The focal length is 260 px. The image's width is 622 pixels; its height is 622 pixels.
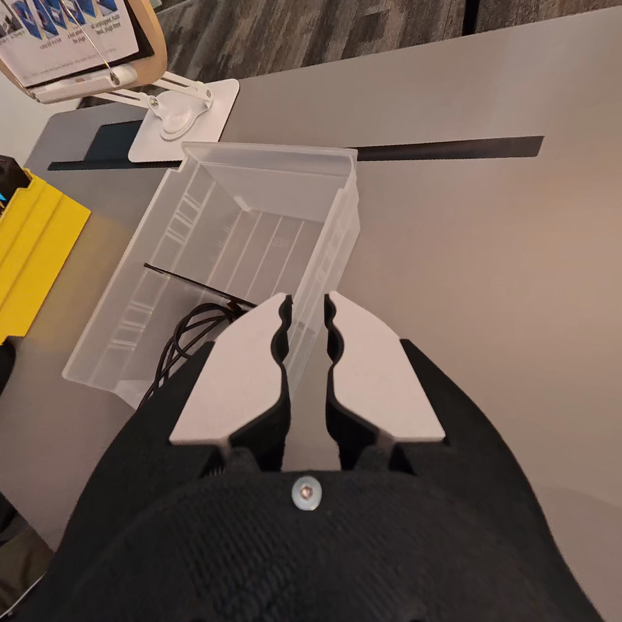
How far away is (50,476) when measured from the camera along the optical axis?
370mm

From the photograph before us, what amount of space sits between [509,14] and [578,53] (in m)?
1.447

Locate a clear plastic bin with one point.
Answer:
[266,188]

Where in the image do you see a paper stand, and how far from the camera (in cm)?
[181, 111], 47.8 cm

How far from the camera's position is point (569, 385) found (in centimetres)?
20.4

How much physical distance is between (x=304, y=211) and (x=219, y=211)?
0.397 ft

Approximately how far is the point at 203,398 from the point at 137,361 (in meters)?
0.302

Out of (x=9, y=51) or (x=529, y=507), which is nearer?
(x=529, y=507)

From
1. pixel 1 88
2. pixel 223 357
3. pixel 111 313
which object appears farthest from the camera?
pixel 1 88

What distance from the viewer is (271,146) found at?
0.797 feet

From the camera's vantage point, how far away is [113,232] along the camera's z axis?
47.4 cm

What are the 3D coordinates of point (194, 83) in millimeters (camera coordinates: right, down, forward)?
(-186, -364, 418)

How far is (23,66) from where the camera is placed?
14.22 inches

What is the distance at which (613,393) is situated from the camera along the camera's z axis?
0.194 m

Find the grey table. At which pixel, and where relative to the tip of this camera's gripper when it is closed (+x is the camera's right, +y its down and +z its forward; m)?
(471, 269), offset (0.155, -0.033, 0.105)

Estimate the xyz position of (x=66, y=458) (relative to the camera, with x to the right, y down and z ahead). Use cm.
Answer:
(-34.5, 20.9, 36.9)

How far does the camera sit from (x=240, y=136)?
1.380ft

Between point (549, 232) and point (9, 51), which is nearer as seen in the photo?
point (549, 232)

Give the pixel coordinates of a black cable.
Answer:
(181,336)

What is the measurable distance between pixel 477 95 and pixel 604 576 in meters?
0.438

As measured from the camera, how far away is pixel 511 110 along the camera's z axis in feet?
0.910
